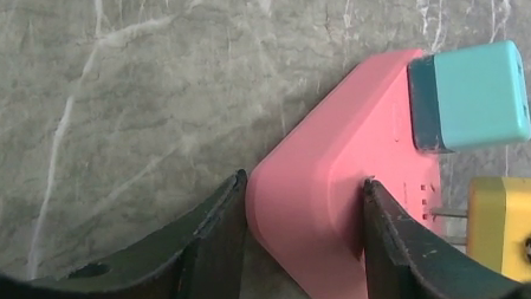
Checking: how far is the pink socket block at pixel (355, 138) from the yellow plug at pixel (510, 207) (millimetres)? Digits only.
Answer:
70
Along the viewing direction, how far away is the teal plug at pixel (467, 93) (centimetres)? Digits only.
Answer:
18.7
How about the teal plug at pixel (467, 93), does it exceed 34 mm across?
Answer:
Yes
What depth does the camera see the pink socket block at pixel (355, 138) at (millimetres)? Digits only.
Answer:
152
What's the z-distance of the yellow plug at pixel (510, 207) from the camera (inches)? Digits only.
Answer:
6.9
